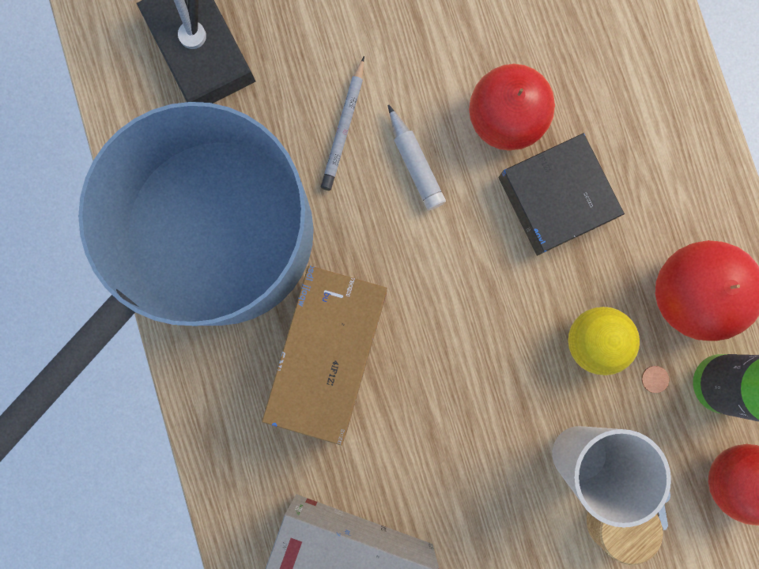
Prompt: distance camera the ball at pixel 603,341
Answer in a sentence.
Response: The ball at pixel 603,341 sits 22.2 inches from the camera.

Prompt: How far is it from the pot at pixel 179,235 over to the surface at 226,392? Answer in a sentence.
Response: In the real scene, the pot at pixel 179,235 and the surface at 226,392 are separated by 5.6 inches, point to point.

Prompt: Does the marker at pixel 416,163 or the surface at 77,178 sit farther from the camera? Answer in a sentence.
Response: Between the marker at pixel 416,163 and the surface at 77,178, the object deeper in the scene is the surface at 77,178.

